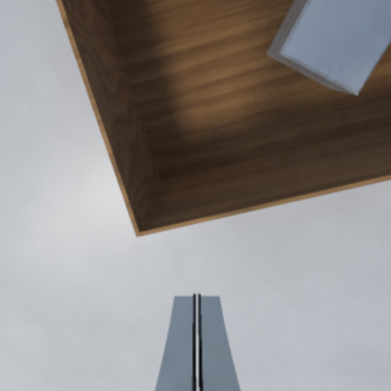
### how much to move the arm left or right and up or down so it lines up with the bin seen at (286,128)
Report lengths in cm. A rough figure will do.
right by 6 and up by 4

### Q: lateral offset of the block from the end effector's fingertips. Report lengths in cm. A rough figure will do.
right by 7

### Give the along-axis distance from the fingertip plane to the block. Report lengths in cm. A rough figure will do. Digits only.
8

